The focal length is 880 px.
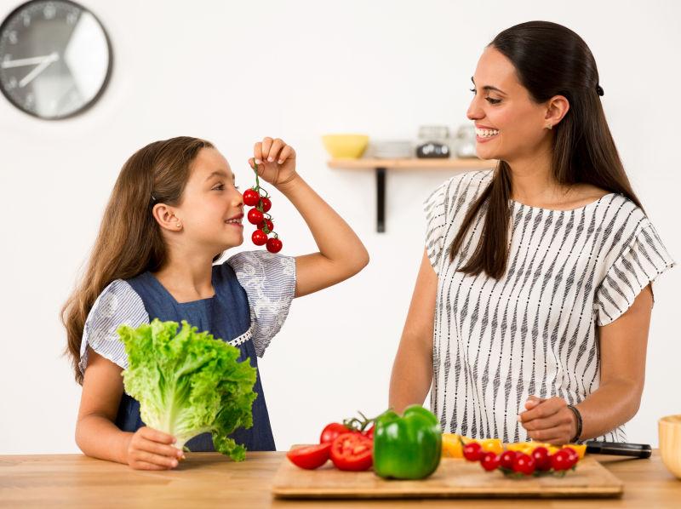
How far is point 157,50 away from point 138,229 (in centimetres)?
235

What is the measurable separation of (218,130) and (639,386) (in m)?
2.72

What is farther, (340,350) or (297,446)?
(340,350)

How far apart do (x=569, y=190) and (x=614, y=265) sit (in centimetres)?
21

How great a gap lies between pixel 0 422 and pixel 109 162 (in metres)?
1.35

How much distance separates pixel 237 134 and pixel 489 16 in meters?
1.29

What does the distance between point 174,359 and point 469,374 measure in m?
0.76

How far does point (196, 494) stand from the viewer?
142cm

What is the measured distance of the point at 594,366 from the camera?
195cm

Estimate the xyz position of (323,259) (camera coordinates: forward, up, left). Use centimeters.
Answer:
(216, -1, 4)

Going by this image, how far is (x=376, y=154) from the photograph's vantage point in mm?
4020

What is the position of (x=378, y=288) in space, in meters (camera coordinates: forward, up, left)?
(4.15, -0.16, -0.18)

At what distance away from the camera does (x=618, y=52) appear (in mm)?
4059

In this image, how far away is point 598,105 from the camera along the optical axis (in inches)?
78.8

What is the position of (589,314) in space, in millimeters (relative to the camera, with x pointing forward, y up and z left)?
(1923, -131, -544)

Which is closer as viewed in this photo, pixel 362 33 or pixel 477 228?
pixel 477 228

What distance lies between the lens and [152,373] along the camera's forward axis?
1.56 metres

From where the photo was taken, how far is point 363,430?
1565 mm

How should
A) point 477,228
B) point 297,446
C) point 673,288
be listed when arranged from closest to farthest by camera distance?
point 297,446, point 477,228, point 673,288

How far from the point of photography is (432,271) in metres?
2.11

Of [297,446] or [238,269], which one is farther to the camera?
[238,269]

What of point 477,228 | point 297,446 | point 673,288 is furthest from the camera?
point 673,288

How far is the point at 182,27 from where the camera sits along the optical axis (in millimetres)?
4129
